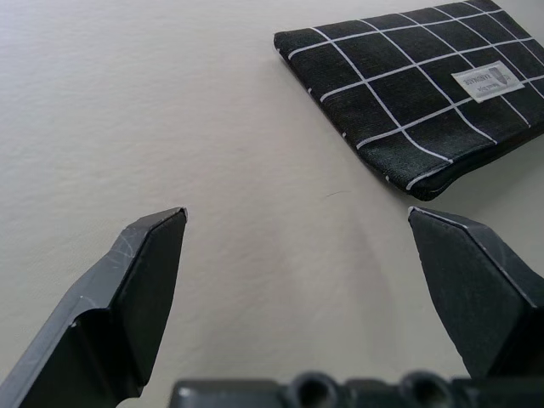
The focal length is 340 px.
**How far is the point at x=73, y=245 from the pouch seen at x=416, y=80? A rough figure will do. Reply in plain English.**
~20 cm

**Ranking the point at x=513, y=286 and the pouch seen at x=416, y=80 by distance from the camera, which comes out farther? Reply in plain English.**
The pouch seen at x=416, y=80 is the more distant one.

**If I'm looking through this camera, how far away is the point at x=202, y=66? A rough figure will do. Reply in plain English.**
I'd say 18 cm.

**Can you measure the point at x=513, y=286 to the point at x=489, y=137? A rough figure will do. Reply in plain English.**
Somewhere around 15 cm.

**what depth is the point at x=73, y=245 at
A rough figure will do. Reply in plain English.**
12 cm from the camera.

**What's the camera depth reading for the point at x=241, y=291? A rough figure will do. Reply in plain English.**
The point at x=241, y=291 sits about 13 cm away.

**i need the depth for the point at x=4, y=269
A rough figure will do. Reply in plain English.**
It's about 11 cm away.

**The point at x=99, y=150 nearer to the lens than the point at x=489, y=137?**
yes

